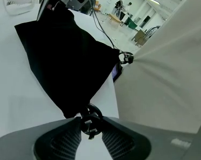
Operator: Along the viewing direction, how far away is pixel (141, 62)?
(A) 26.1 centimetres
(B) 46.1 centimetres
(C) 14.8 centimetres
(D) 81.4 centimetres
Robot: A
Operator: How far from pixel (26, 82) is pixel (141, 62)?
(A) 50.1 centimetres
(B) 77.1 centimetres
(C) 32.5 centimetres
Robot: C
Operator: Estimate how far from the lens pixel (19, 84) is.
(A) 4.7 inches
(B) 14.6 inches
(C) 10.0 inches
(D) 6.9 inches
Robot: A
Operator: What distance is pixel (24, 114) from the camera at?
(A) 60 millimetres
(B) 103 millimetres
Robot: B
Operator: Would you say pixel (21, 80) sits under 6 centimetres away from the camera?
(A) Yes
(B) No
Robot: B
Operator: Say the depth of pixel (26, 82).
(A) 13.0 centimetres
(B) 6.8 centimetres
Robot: A
